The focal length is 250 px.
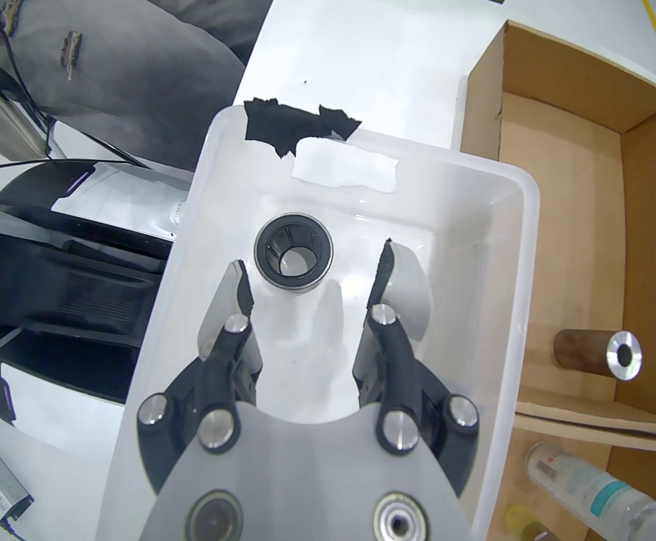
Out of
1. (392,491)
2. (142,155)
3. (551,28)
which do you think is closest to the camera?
(392,491)

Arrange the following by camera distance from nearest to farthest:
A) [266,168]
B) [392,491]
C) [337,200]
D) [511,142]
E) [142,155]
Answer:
[392,491] < [266,168] < [337,200] < [511,142] < [142,155]

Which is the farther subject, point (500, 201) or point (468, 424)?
point (500, 201)

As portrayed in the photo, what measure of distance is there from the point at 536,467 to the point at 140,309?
2.194ft

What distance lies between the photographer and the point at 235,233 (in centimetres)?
22.8

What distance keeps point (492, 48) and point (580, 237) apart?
20.6cm

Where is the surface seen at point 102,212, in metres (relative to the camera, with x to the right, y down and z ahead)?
(-0.415, -0.093, 0.453)

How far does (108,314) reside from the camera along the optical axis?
1.640 ft

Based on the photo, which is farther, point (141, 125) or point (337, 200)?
point (141, 125)

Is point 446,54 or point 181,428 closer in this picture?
point 181,428

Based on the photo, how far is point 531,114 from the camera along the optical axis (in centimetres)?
24.9

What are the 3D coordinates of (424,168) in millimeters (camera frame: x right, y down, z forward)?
(66, -58, 151)

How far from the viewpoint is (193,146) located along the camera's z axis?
394 millimetres

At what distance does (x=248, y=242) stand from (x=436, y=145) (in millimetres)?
214

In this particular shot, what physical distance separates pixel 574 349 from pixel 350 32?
0.395m

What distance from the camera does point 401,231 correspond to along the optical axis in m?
0.230

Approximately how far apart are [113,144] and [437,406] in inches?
21.06

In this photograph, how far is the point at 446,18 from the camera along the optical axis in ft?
0.892

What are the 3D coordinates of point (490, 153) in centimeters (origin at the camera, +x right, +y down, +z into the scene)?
(13.4, -8.4, 18.2)

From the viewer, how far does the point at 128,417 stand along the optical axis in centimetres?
11.4

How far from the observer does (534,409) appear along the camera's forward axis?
0.146 meters

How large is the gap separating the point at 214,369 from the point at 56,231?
0.719 meters

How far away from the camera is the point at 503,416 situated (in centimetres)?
11.9
